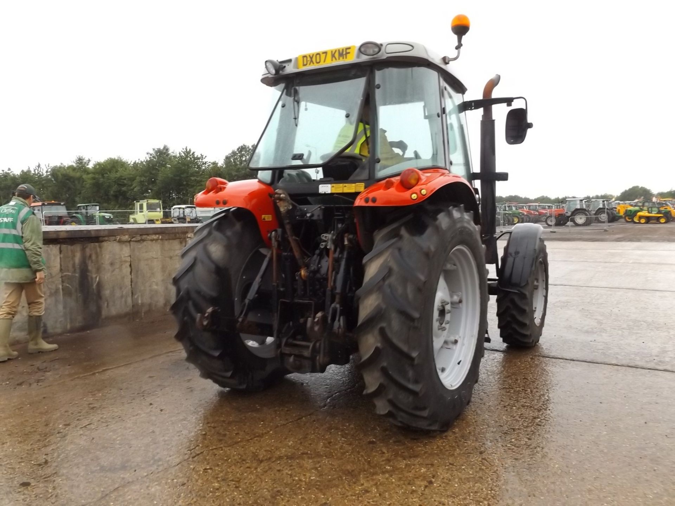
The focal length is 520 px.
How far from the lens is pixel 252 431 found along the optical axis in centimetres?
324

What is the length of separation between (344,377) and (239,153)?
6022cm

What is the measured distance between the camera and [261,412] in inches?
139

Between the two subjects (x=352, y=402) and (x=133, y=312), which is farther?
(x=133, y=312)

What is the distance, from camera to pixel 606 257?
48.9ft

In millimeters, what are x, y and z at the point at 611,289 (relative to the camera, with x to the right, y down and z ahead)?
(4728, 622, 8984)

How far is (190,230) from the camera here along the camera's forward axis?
25.2 ft

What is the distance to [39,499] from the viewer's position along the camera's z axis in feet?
8.36

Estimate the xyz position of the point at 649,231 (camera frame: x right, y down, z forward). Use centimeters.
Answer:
(1641, -115, 2733)

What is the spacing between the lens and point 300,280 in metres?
3.45

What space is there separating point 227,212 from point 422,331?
1.74 m

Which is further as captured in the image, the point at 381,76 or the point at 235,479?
the point at 381,76

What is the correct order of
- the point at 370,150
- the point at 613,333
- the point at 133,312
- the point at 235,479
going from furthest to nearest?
the point at 133,312 > the point at 613,333 > the point at 370,150 > the point at 235,479

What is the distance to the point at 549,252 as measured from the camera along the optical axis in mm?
16766

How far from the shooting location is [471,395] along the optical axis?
11.5 feet

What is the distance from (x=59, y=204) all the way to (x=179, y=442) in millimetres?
29364

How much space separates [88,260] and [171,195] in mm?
49627

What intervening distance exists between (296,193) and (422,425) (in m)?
1.71

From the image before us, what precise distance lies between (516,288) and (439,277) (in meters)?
1.90

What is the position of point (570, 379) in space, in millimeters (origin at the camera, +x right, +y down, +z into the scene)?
(1861, 1011, 4148)

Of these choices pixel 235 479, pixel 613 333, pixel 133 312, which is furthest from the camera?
pixel 133 312

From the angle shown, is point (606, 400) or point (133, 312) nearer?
point (606, 400)

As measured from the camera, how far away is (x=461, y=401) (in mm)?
3271
